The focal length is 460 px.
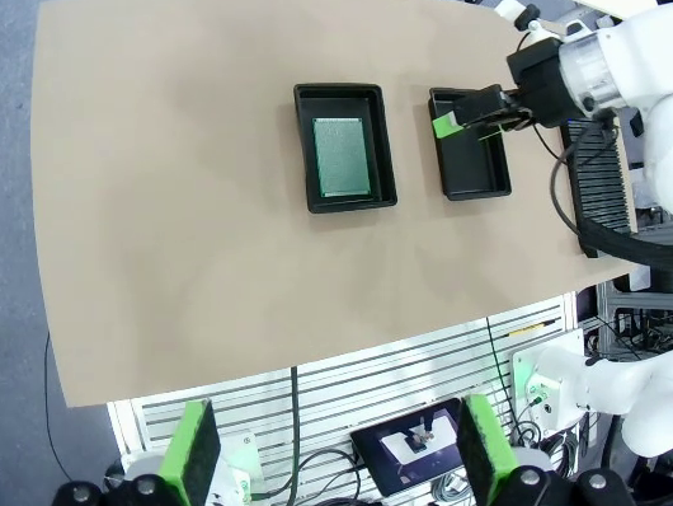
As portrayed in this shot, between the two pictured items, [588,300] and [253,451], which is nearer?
[253,451]

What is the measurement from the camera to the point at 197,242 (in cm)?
60.0

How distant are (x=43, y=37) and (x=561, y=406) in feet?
3.944

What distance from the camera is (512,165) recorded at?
0.800 meters

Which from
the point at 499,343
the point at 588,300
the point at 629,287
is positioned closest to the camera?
the point at 499,343

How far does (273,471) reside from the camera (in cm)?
75.7

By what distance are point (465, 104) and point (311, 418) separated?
58.9 centimetres

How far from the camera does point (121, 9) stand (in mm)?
561

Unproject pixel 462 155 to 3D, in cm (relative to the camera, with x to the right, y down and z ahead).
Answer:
(21.7, -16.8, 75.5)

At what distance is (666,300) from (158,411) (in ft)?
6.187

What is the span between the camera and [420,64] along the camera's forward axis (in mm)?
736

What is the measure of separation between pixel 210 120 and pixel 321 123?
0.545 feet

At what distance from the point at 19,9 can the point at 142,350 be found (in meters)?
1.462

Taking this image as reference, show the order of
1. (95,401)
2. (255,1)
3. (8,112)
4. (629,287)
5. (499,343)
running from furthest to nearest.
(629,287) > (8,112) > (499,343) > (255,1) > (95,401)

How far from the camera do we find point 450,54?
0.760 meters

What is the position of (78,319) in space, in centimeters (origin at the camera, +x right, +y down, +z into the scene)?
(-34.4, 8.6, 53.7)

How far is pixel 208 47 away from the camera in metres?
0.609

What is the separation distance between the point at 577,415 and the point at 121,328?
0.954 m

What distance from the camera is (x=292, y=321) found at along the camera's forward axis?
2.113 feet

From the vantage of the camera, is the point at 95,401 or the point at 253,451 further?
the point at 253,451

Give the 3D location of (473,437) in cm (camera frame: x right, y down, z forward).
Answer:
(4.0, 5.3, 12.1)

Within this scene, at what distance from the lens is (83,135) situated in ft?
1.787
